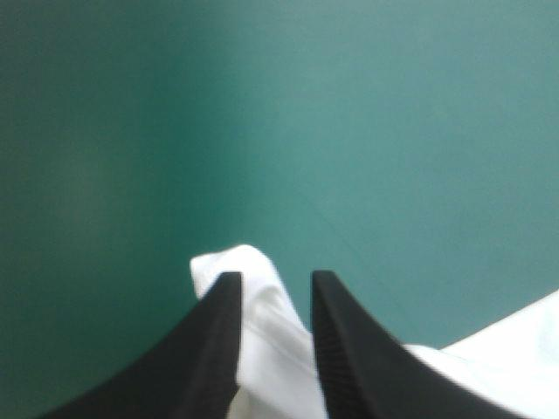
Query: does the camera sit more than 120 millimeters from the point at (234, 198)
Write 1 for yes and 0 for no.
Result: 1
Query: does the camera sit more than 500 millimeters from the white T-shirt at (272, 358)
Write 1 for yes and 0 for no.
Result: 0
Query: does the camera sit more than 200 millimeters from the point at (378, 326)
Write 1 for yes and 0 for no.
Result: 0
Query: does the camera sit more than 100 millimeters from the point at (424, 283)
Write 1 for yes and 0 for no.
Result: 1
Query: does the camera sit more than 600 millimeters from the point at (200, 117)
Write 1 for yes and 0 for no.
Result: 0
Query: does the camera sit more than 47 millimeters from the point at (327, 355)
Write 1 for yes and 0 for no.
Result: 1
